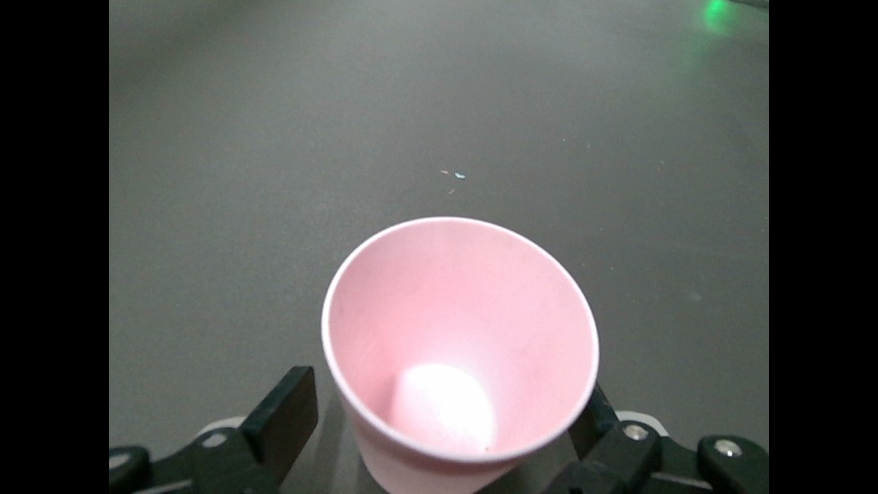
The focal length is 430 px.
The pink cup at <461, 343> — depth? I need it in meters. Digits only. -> 0.168
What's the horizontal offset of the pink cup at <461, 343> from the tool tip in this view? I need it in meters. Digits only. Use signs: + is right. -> +0.007
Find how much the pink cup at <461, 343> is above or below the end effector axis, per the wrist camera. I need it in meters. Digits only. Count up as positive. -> +0.018
